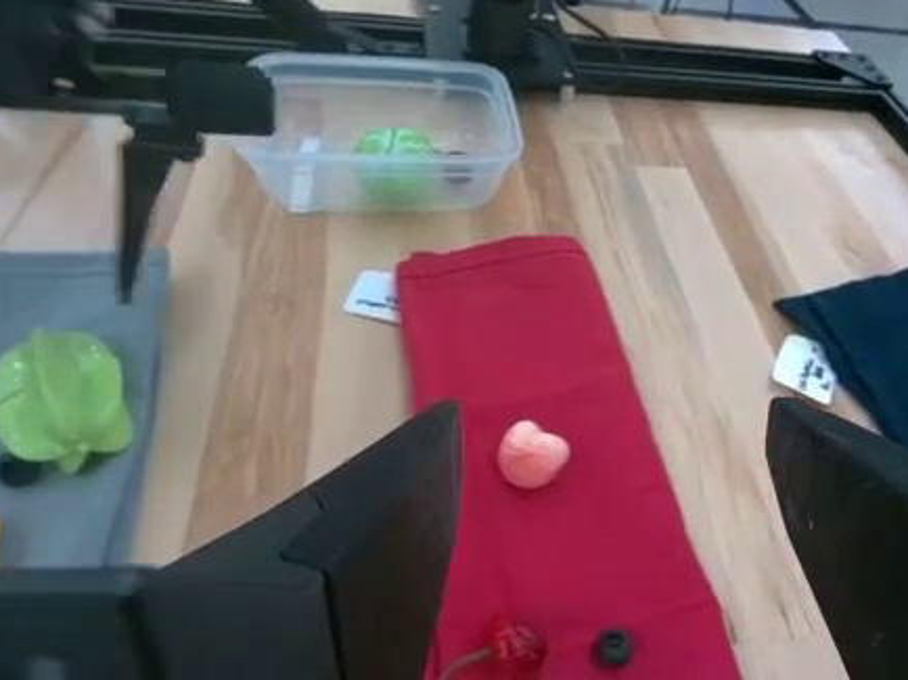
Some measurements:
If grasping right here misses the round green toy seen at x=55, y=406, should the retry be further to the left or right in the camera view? left
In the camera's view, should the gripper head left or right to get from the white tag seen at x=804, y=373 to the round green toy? left
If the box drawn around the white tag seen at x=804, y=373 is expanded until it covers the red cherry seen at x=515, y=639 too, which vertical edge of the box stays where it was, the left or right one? right
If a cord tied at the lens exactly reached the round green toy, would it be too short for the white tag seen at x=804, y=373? yes
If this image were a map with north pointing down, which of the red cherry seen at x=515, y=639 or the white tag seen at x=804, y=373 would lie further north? the red cherry
